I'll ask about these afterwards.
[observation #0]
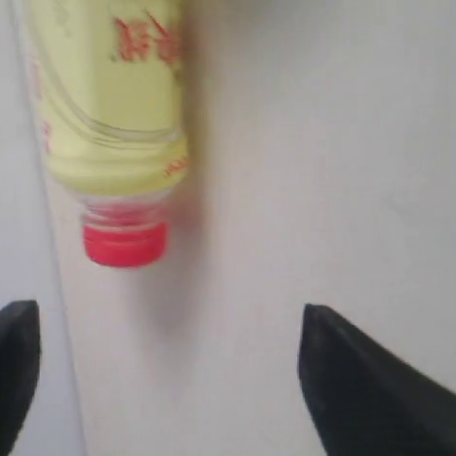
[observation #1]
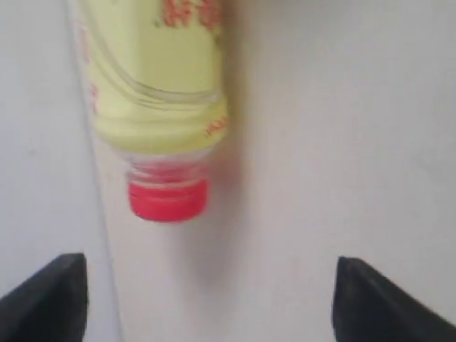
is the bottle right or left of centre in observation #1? Left.
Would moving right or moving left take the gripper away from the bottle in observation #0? Right.
